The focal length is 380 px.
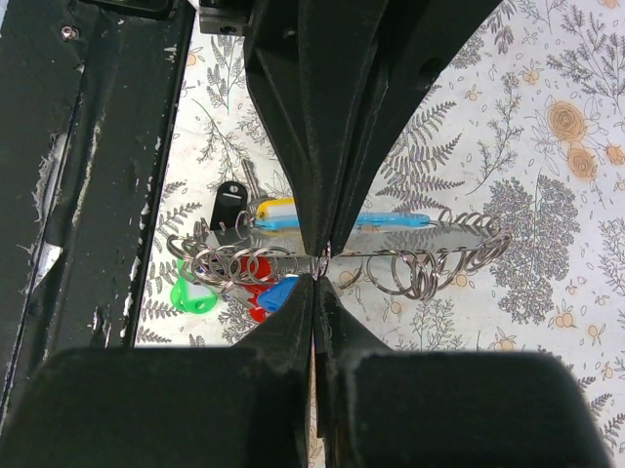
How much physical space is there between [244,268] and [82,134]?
178 millimetres

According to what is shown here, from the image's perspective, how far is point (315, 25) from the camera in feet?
0.28

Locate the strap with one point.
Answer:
[444,239]

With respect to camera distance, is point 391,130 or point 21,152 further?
point 21,152

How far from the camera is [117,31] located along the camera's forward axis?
0.29 m

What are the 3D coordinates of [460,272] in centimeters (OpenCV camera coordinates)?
(11.0, 2.6, 29.1)

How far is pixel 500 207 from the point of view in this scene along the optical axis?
31.3 centimetres

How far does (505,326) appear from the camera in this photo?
293mm

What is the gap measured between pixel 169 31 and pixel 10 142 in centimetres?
13.9

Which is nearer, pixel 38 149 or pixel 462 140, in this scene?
pixel 38 149

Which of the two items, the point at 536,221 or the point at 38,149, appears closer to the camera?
the point at 38,149

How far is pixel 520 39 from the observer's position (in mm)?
353

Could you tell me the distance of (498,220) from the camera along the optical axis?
1.017ft

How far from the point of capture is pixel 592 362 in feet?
0.98

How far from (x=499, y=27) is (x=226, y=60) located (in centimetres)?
25.3

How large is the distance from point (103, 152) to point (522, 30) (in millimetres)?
380

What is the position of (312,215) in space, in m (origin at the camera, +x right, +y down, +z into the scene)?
(-0.001, -0.008, 0.138)

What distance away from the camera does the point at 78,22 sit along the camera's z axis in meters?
0.28
